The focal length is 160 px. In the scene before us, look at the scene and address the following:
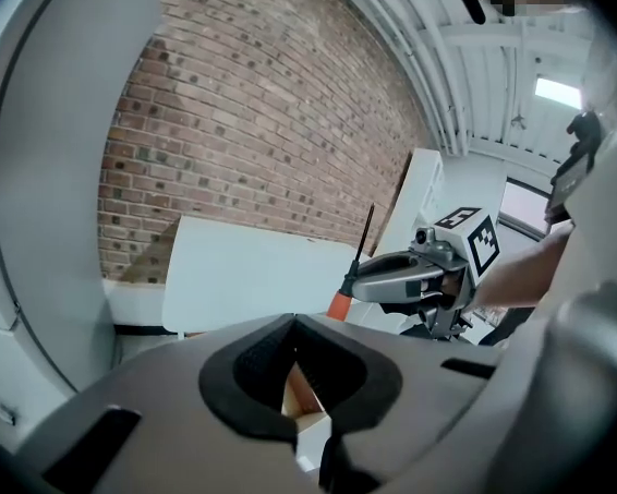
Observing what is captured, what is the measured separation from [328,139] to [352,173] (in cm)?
34.4

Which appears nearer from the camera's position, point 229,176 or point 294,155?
point 229,176

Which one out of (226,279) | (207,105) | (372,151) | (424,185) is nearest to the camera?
(226,279)

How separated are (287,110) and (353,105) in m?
0.53

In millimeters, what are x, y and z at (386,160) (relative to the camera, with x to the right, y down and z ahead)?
(725, -775, 1329)

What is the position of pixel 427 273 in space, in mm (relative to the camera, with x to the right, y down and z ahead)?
(130, 30, 160)

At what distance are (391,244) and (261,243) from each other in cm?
141.9

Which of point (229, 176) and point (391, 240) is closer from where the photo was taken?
point (229, 176)

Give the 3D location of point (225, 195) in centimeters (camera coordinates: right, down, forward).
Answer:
(-39.0, -24.0, 69.1)

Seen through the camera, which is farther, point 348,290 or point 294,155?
point 294,155

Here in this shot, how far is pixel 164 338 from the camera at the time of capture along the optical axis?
689mm

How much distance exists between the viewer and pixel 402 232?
155.2cm

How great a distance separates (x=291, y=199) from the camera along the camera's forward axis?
0.92 meters

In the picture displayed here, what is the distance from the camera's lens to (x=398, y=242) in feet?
5.19

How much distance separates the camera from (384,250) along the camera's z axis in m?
1.69

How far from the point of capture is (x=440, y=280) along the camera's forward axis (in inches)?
6.54

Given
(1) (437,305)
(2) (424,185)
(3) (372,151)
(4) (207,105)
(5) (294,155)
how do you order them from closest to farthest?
(1) (437,305)
(4) (207,105)
(5) (294,155)
(3) (372,151)
(2) (424,185)

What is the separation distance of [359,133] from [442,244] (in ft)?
3.86

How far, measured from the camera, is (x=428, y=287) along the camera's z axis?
16.8cm

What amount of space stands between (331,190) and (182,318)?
3.505 ft

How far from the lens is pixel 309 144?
2.719 ft

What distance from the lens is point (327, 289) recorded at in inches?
22.37

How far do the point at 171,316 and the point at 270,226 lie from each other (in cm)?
74.4
